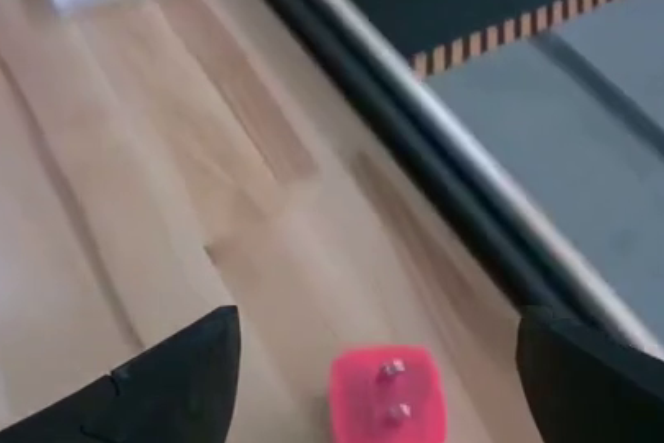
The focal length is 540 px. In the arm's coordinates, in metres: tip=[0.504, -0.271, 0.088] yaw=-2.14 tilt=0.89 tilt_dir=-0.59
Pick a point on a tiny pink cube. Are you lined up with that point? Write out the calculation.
Tiny pink cube: pixel (387, 407)
Going straight down, the gripper lands at: (370, 404)
Error right in the picture ~ 0.006 m
Error up in the picture ~ -0.001 m
Picture right, in the arm's axes = (cos(yaw), sin(yaw)) = (cos(-2.14), sin(-2.14)) = (-0.539, -0.842)
Picture up, in the arm's axes = (-sin(yaw), cos(yaw)) = (0.842, -0.539)
Move = error right * picture right + error up * picture up = 0.006 * (-0.539, -0.842) + (-0.001) * (0.842, -0.539) = (-0.004, -0.005) m
New position = tip + move = (0.504, -0.271) + (-0.004, -0.005) = (0.500, -0.276) m
Distance to move = sqrt((-0.004)**2 + (-0.005)**2) = 0.006 m
Lined up (within 0.02 m)? 0.006 < 0.02, so yes
